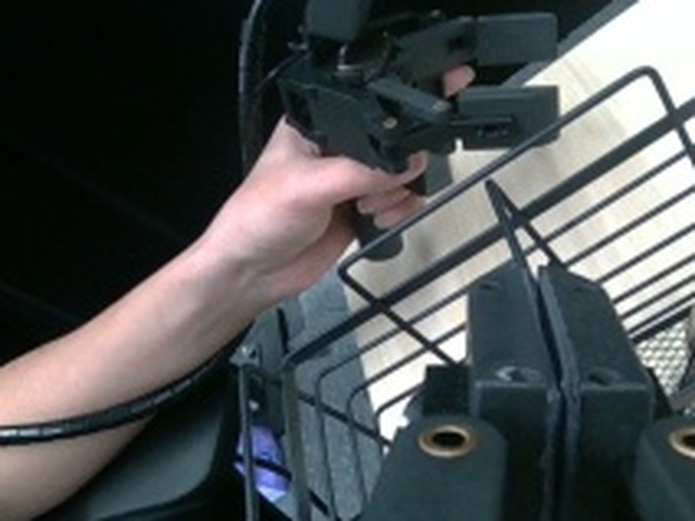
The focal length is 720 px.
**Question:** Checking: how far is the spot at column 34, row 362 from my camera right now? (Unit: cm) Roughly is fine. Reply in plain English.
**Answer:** Maybe 42 cm.

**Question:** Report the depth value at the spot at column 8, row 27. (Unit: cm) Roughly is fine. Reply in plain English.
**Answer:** Close to 106 cm.

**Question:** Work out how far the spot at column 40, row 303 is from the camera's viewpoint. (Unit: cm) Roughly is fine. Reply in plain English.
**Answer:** It's about 122 cm away.

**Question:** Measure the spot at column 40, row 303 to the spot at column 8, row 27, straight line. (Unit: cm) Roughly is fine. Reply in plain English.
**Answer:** Somewhere around 42 cm.

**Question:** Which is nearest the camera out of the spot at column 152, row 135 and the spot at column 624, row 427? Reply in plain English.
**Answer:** The closer one is the spot at column 624, row 427.

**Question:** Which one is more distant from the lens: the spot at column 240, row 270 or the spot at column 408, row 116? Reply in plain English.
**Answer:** The spot at column 240, row 270 is further away.

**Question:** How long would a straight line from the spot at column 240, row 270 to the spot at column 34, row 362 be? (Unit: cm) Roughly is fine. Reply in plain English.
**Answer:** I'd say 15 cm.

